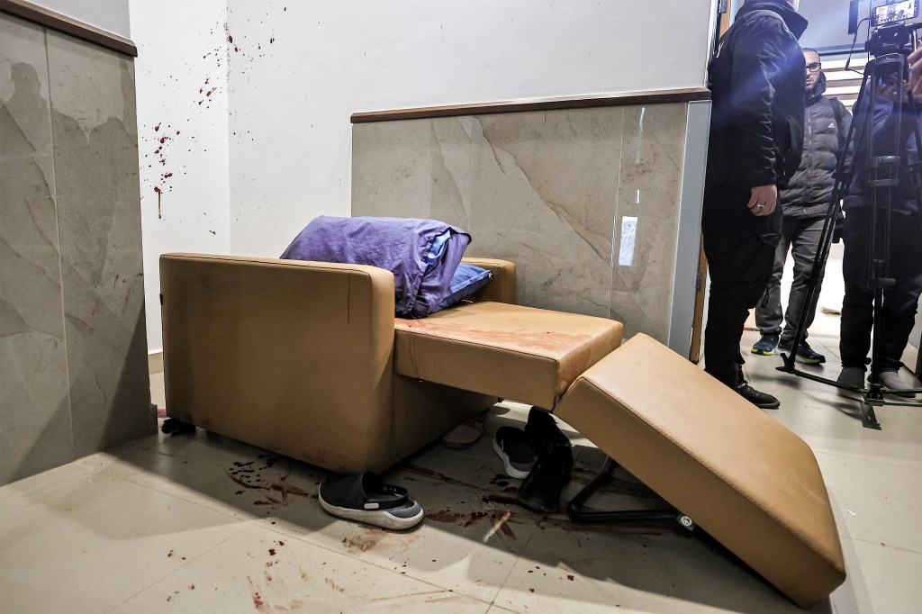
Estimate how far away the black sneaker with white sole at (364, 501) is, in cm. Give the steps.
Edge pixels: (318, 487), (423, 512)
Physical size parallel to the image plane ≈ 25.0 cm
Size in pixels = sqrt((423 - 318)^2 + (512 - 487)^2) = 108 px
Focal length ≈ 540 px
Depth = focal length * physical size / size in pixels = 540 * 25.0 / 108 = 125.0 cm
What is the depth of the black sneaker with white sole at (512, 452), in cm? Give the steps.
Edge pixels: (500, 426), (525, 478)
Physical size parallel to the image plane ≈ 16.5 cm
Size in pixels = sqrt((525 - 500)^2 + (478 - 426)^2) = 58 px
Depth = focal length * physical size / size in pixels = 540 * 16.5 / 58 = 153.6 cm
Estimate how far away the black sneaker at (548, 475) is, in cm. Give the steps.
Edge pixels: (559, 444), (536, 513)
Physical size parallel to the image plane ≈ 18.6 cm
Size in pixels = sqrt((559 - 536)^2 + (513 - 444)^2) = 73 px
Depth = focal length * physical size / size in pixels = 540 * 18.6 / 73 = 137.6 cm
